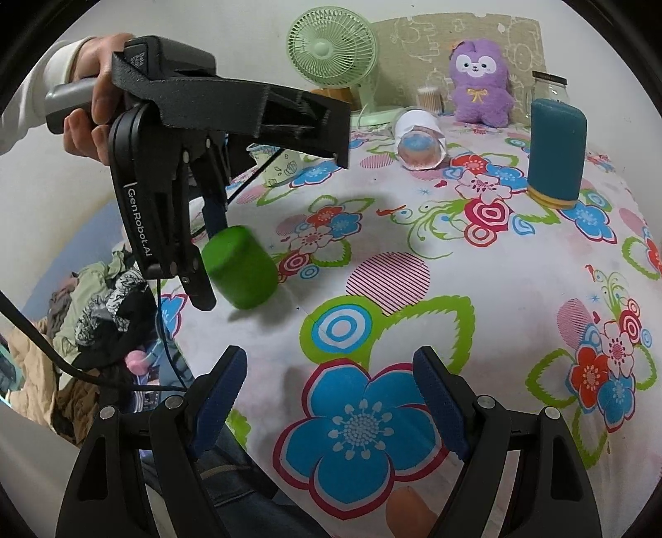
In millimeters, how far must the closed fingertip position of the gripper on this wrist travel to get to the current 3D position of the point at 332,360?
20

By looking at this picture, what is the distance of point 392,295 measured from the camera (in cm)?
16.7

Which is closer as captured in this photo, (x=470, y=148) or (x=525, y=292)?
(x=525, y=292)

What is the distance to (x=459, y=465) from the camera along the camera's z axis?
85 millimetres

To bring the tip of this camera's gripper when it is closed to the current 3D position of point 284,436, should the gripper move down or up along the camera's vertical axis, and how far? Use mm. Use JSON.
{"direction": "down", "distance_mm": 48}

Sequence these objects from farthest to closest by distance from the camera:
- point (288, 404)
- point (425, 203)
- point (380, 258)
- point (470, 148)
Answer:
point (470, 148), point (425, 203), point (380, 258), point (288, 404)

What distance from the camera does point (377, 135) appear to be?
0.43 m

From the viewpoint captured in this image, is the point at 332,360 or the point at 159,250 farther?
the point at 332,360

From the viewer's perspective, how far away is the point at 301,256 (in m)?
0.22

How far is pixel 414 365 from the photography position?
0.367ft

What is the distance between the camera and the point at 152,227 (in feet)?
0.32

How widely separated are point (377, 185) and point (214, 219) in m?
0.19

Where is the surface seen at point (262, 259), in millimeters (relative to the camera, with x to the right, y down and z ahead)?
(-49, -17, 183)

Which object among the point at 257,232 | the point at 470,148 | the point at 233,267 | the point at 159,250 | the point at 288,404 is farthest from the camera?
the point at 470,148

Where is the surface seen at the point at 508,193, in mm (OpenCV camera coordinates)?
(190, -95, 209)

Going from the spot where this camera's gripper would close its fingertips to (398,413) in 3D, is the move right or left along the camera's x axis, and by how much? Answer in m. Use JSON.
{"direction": "right", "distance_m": 0.034}

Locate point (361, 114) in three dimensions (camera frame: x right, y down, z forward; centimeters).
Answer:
(7.8, -40.6, 51.3)

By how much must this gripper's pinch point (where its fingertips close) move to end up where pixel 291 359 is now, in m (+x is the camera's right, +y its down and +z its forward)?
(-0.025, 0.012, 0.025)

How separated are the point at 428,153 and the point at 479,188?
8.2 cm

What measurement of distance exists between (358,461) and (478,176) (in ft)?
0.99

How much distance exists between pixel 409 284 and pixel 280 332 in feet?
0.31

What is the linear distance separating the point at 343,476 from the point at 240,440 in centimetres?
6.5

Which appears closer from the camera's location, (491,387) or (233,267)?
(491,387)

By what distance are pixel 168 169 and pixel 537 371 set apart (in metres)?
0.22

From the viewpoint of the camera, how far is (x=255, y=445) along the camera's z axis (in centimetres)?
11.9

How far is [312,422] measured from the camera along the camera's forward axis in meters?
0.12

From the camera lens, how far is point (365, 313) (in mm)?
163
